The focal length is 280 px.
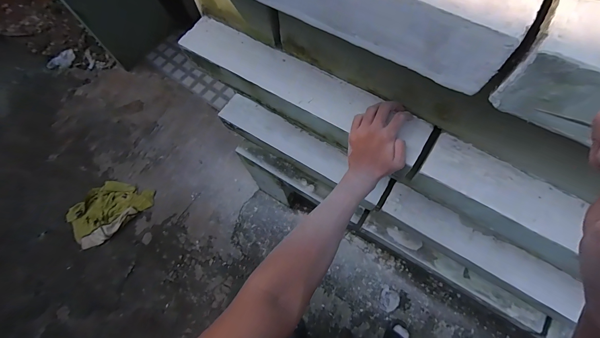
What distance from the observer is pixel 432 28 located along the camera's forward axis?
24.9 centimetres

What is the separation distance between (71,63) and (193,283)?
1.71 meters

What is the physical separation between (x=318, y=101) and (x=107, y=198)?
150.4 centimetres

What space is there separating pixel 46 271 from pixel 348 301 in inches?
59.27

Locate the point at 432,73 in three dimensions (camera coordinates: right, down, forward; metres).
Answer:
(0.135, -0.098, 0.290)

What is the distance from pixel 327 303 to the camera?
1.36m

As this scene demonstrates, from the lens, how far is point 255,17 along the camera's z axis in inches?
20.74

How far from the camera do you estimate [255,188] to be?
1.59 m

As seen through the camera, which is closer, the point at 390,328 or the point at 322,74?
the point at 322,74

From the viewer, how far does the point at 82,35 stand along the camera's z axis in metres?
1.99

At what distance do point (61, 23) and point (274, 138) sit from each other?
220.1 cm

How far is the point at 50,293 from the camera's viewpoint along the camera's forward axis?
1385mm

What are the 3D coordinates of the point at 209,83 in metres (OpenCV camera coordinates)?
(-0.586, -0.552, 1.849)

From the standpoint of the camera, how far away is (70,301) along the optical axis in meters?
1.37

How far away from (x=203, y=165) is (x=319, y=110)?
4.229ft

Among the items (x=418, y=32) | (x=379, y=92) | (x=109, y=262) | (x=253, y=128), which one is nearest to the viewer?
(x=418, y=32)

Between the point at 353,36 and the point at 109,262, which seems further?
the point at 109,262

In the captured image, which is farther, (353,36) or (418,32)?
(353,36)

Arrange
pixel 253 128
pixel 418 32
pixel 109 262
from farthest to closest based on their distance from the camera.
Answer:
pixel 109 262
pixel 253 128
pixel 418 32

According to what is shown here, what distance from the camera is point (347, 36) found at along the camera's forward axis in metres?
0.32

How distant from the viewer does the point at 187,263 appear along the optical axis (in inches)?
57.06

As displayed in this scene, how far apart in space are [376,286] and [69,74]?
232.6 centimetres

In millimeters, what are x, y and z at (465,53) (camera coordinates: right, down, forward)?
(146, -102, 252)
